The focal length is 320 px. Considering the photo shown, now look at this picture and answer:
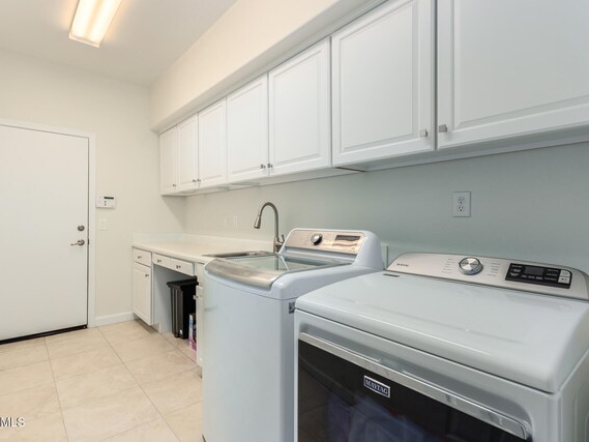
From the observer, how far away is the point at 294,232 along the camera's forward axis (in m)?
1.90

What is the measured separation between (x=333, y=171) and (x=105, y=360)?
2.30 metres

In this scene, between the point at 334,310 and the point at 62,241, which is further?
the point at 62,241

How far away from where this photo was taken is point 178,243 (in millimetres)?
3422

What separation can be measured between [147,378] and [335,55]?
2.40 m

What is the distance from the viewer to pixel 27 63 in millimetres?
2870

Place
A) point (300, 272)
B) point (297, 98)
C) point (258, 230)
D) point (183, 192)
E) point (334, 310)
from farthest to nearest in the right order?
1. point (183, 192)
2. point (258, 230)
3. point (297, 98)
4. point (300, 272)
5. point (334, 310)

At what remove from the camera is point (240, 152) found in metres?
2.33

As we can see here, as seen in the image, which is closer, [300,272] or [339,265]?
[300,272]

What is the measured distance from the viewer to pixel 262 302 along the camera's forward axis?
3.82 ft

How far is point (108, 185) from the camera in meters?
3.32

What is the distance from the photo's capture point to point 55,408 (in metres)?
1.84

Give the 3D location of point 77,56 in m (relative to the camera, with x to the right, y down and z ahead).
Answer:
(-2.04, -1.54, 2.89)

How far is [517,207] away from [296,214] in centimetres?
134

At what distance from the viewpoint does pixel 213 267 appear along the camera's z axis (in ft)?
4.87

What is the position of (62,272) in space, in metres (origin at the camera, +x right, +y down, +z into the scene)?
(-2.31, 0.51, 3.07)

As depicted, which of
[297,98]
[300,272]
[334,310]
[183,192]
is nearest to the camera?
[334,310]

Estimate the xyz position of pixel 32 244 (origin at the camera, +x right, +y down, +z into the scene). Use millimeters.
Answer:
(-2480, 226, 2909)

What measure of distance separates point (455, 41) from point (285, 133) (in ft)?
3.25

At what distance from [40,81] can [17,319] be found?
2249mm

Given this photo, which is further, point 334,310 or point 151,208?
point 151,208

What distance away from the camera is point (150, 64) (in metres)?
3.06

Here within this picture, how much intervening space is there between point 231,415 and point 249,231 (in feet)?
5.30
